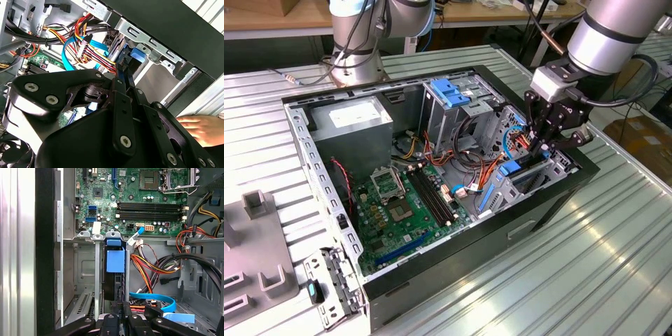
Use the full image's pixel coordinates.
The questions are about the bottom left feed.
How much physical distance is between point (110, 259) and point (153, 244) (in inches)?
7.28

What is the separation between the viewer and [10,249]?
1.043ft

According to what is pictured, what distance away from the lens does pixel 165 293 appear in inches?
13.04

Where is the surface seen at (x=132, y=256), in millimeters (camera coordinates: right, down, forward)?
(40, 7, 276)

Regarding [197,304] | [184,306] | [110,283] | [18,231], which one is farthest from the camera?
[18,231]

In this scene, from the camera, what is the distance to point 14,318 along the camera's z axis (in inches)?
12.85

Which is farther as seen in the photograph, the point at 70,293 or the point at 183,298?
the point at 183,298

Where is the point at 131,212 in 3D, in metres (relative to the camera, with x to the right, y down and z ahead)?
(0.042, -0.089, 0.299)

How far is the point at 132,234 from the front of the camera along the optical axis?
30.9 centimetres

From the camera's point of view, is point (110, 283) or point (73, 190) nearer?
point (110, 283)

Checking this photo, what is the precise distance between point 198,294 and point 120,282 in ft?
0.610

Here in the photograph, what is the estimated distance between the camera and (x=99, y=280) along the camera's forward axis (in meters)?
0.172

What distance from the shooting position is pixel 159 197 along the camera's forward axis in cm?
30.4

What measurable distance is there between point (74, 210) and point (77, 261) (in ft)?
0.365

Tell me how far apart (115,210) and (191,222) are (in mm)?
168

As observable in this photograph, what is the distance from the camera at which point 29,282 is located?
12.79 inches

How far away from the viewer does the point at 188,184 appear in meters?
0.289

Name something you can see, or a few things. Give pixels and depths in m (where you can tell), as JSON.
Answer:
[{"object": "grey metal bay bracket", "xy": [98, 273], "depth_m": 0.170}, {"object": "green motherboard", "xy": [140, 196], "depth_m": 0.303}, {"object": "flat blue data cable", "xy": [157, 296]}, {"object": "disk", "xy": [115, 262], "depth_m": 0.166}]
